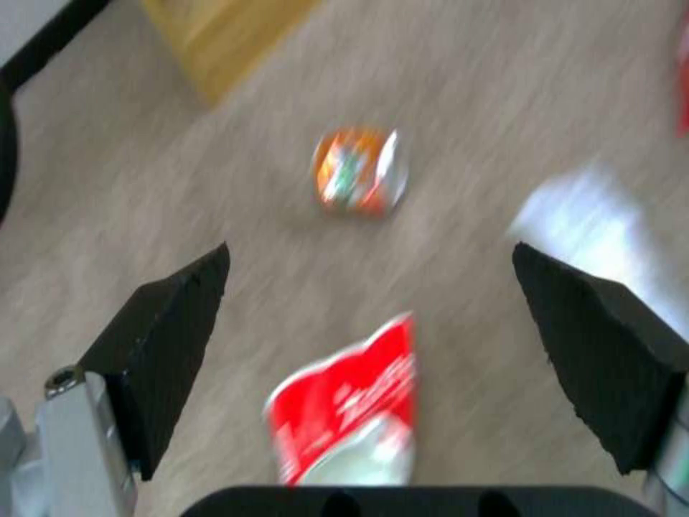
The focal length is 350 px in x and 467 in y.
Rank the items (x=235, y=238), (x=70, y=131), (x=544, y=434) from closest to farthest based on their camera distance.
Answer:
(x=544, y=434)
(x=235, y=238)
(x=70, y=131)

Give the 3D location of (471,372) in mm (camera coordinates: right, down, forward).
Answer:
(119, 79, 324)

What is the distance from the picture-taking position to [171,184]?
0.57 m

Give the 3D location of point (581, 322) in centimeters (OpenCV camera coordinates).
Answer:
(6.3, 1.3, 9.2)

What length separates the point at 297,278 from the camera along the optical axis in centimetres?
42.4

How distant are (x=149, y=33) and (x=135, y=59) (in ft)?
0.19

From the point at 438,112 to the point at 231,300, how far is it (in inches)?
12.50

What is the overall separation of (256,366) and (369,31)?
0.40m

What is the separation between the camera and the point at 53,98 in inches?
32.93

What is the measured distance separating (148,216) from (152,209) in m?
0.01

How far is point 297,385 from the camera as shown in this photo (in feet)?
1.10

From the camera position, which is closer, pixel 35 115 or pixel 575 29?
pixel 575 29

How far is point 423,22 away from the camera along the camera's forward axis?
0.50 m

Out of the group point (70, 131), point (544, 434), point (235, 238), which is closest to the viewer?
point (544, 434)

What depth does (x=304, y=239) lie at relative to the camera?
440 mm

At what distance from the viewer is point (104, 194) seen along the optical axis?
2.049ft

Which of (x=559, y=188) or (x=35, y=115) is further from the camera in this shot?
(x=35, y=115)

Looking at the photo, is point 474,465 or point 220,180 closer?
point 474,465

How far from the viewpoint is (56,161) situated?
28.49 inches

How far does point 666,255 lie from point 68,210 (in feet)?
2.85

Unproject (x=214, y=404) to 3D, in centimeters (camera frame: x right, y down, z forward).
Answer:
(-14.9, 12.6, 40.2)

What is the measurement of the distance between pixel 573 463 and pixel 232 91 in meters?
0.60

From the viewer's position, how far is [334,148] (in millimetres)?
406
